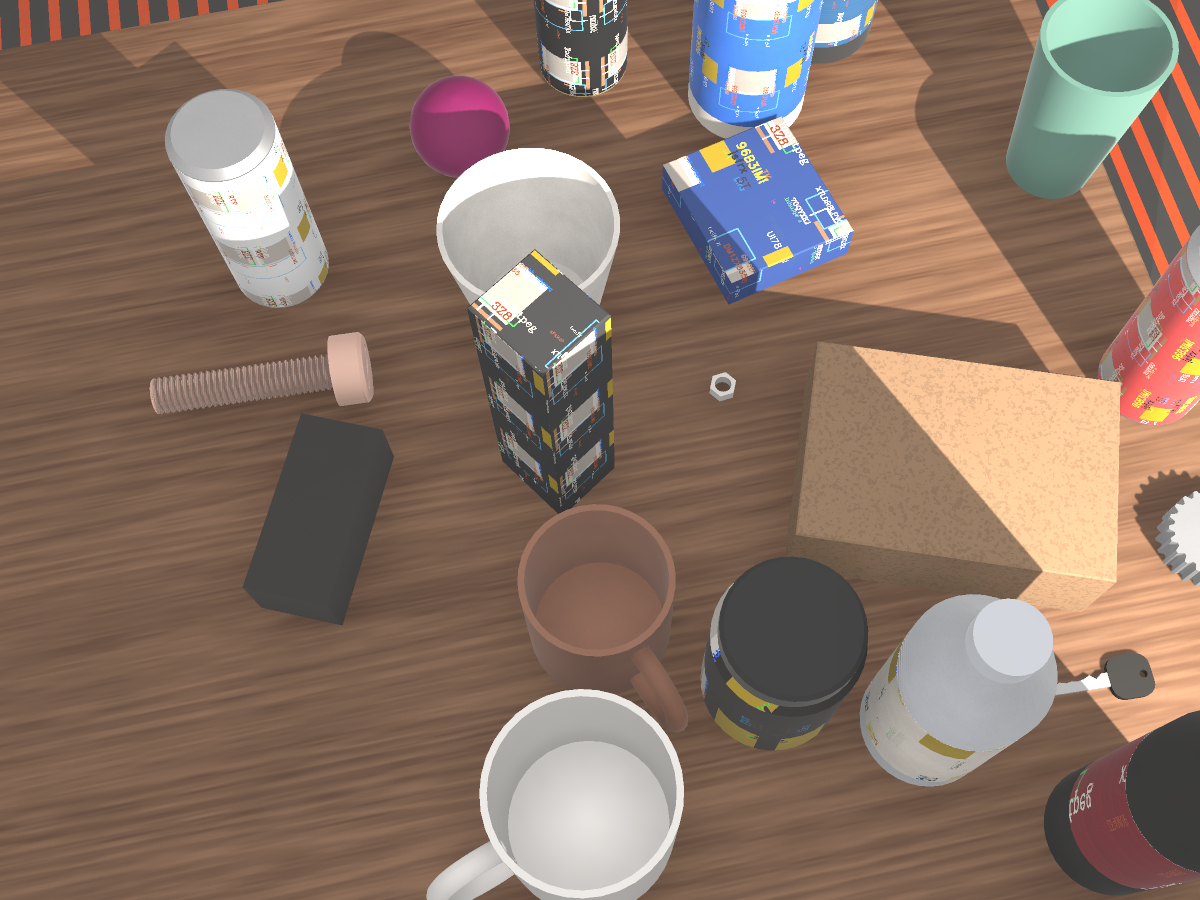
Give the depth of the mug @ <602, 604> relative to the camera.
68.7 centimeters.
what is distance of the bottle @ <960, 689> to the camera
53.4 centimeters.
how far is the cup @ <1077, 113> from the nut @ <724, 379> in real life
22.6 centimeters.
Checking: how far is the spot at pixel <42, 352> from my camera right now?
75.2 centimeters.
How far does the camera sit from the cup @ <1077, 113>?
69.3 centimeters.
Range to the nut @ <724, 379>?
73.4 centimeters.
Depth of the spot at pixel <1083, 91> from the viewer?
67.6 centimeters.
